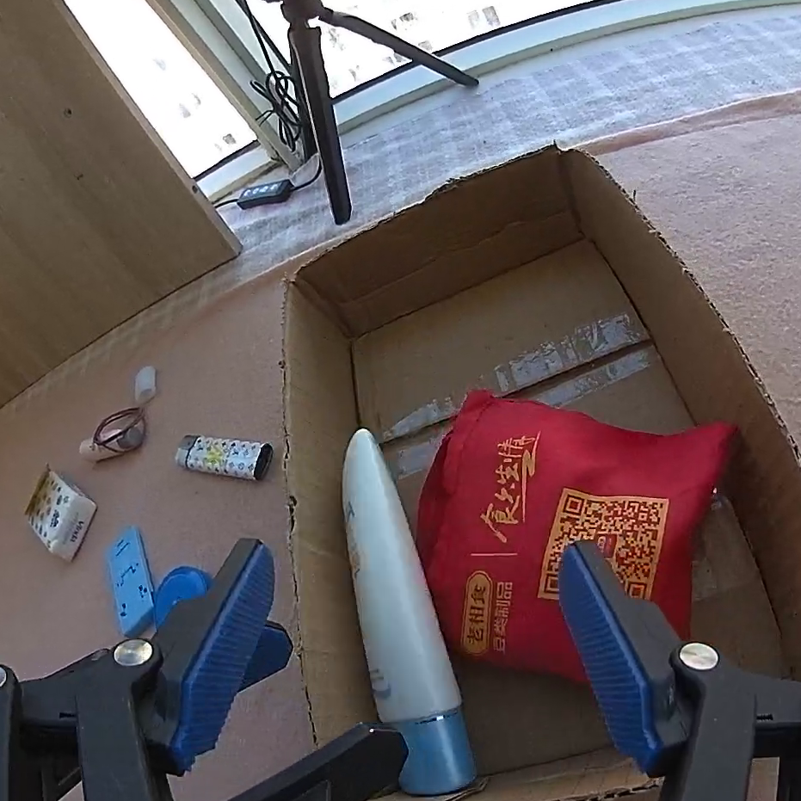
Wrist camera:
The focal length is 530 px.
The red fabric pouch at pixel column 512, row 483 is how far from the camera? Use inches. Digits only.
7.2
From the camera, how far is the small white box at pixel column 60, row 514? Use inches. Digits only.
13.8
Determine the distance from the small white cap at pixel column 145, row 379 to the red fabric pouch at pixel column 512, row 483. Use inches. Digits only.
13.6
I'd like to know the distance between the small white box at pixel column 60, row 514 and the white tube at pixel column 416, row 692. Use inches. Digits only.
13.2
